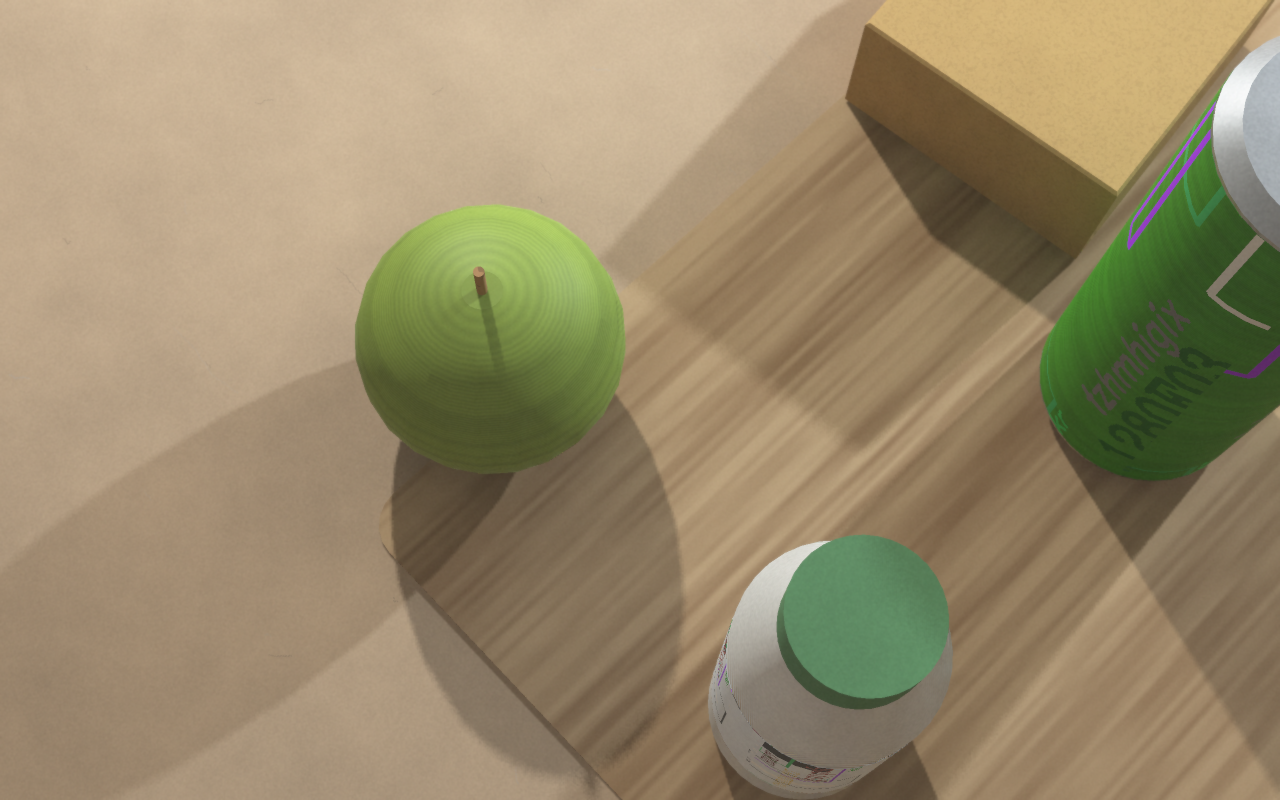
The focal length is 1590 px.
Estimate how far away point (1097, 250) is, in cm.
43.0
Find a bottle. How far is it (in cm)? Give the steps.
Pixel: (830, 665)
Opposite edges: (760, 572), (894, 753)
Size in pixels = sqrt((894 - 760)**2 + (753 - 572)**2) = 225 px
True size ~ 4.3 cm
Depth = focal length * true size / size in pixels = 1590 * 4.3 / 225 = 30.4 cm
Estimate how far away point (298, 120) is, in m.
0.439
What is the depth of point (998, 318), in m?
0.423
